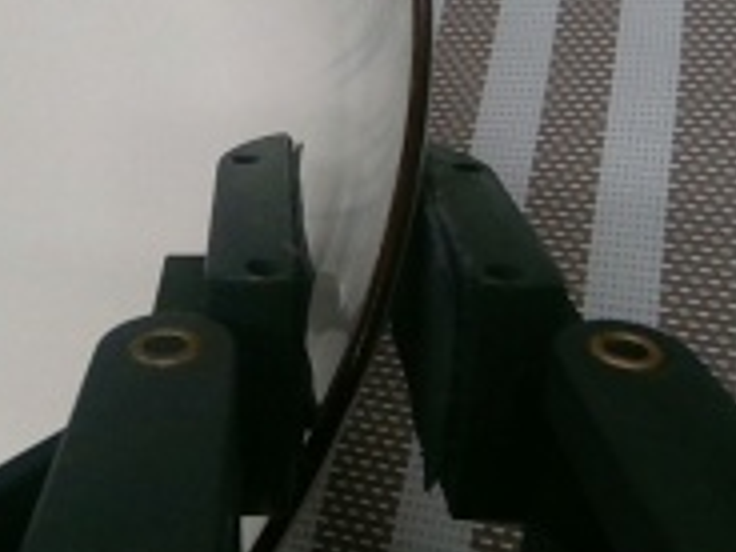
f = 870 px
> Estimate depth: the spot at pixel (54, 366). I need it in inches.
About 5.6in
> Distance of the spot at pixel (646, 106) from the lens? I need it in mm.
About 156mm
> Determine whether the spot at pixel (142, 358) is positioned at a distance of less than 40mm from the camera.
No
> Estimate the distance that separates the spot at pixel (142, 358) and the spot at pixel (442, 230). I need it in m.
About 0.031m
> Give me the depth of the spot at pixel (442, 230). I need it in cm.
About 8.4cm
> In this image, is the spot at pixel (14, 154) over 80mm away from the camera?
Yes
